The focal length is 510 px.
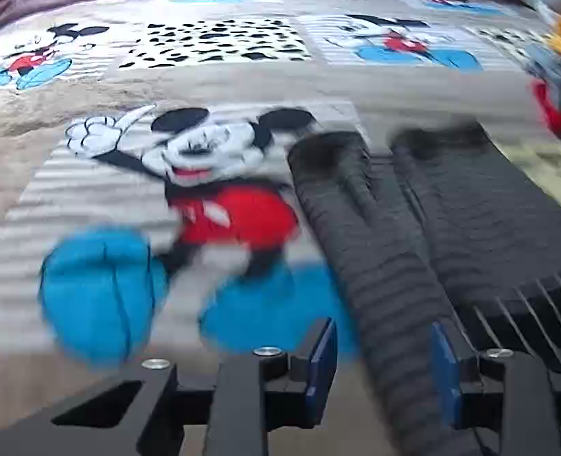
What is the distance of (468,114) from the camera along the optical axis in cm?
52.0

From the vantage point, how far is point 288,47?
0.746 m

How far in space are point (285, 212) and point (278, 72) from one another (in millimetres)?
323

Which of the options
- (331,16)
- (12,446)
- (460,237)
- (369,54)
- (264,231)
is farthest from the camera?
(331,16)

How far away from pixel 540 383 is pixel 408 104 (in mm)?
494

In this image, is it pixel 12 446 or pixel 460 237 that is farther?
pixel 460 237

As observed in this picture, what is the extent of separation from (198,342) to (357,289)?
9.1 centimetres

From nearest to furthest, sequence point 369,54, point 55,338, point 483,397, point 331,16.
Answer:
point 483,397 → point 55,338 → point 369,54 → point 331,16

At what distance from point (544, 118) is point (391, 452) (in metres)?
0.471

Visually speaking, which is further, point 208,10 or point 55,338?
point 208,10

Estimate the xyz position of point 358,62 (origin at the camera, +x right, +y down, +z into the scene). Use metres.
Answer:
(0.104, -0.233, 0.689)

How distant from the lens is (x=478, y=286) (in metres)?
0.257

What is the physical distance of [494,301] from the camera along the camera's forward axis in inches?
9.62

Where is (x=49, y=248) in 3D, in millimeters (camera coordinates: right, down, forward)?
(-161, 15, 330)

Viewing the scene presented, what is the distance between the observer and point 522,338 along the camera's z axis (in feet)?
0.734

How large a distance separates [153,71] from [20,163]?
0.894ft

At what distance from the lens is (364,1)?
1.127 meters

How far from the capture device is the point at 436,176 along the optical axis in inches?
14.68

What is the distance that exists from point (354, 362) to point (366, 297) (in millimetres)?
38

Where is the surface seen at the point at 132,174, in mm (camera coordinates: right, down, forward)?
(-126, -43, 418)

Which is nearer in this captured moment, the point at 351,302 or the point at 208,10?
the point at 351,302

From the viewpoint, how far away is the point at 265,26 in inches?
34.84

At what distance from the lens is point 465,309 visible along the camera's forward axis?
0.808 feet
